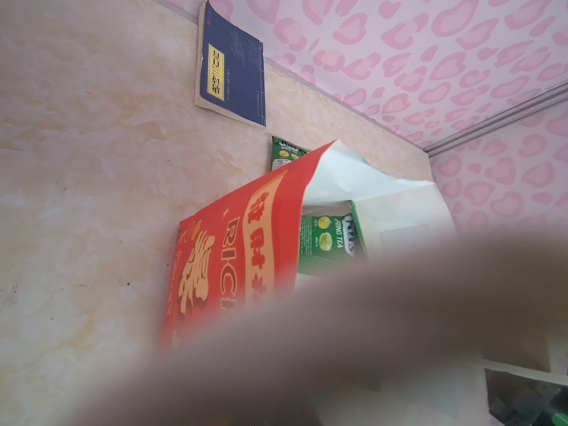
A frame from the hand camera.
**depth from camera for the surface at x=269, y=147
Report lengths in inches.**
17.6 inches

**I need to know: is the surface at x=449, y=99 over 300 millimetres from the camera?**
yes

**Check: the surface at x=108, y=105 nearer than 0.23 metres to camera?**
no

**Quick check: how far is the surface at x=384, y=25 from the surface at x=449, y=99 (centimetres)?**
31.9 centimetres

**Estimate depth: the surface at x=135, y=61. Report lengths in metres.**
0.340 metres

